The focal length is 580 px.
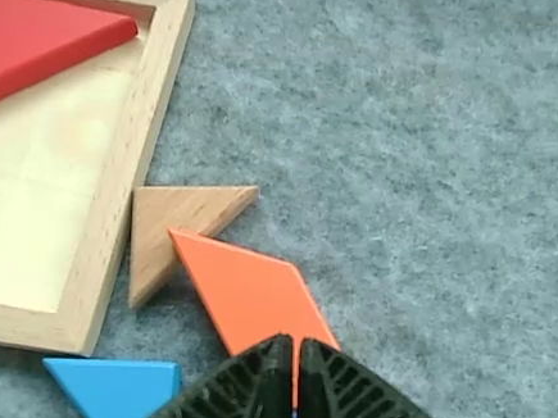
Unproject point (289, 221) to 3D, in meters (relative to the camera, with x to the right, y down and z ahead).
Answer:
(0.003, 0.004, 0.173)

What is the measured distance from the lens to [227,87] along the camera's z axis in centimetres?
19.3

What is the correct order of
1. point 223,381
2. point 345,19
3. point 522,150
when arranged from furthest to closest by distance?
1. point 345,19
2. point 522,150
3. point 223,381

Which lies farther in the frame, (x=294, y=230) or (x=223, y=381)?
(x=294, y=230)

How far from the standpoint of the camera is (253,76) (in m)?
0.20

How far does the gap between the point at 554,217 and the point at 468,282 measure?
1.40 inches

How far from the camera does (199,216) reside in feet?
0.54

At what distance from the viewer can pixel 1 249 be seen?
0.17 meters

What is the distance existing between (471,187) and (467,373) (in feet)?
0.19

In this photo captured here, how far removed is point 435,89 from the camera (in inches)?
7.51

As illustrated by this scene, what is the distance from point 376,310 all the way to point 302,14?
10.8 centimetres

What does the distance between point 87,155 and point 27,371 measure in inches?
2.51

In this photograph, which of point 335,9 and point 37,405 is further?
point 335,9

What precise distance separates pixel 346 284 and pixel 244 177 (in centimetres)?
4.6

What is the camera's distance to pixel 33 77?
188mm

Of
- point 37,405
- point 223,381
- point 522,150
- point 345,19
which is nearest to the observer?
point 223,381

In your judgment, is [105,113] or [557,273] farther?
[105,113]

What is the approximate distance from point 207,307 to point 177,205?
0.03 meters

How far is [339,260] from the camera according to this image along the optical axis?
0.548ft

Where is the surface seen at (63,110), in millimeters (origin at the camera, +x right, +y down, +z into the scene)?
(-66, -30, 188)

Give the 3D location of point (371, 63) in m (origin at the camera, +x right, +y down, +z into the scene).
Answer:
(0.031, -0.049, 0.196)

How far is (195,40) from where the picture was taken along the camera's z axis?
0.20 m

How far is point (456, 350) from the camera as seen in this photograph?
0.508ft
